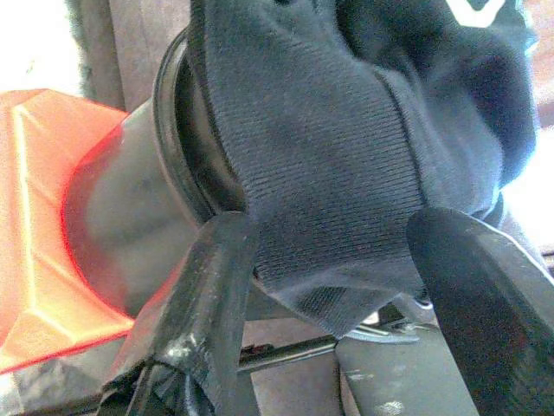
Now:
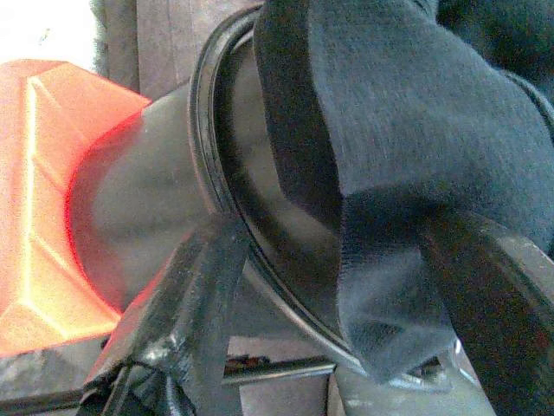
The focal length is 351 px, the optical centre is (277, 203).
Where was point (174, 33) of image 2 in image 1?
[151, 48]
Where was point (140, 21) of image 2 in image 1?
[118, 41]
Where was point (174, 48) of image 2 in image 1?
[153, 63]
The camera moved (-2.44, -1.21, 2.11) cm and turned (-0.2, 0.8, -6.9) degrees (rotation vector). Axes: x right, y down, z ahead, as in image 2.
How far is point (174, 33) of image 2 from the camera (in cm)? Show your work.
Match in image 1: (151, 48)
Lens distortion: small
Without the rotation = (151, 48) rotated by (0.2, -0.8, 6.9) degrees = (165, 31)
Shift in x = 165 - 174 = -9 px, too small to triangulate
Depth ~ 65.9 cm
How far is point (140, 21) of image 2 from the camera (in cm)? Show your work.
Match in image 1: (118, 41)
Lens distortion: small
Without the rotation = (118, 41) rotated by (0.2, -0.8, 6.9) degrees = (133, 20)
Shift in x = 133 - 140 = -7 px, too small to triangulate
Depth ~ 70.6 cm
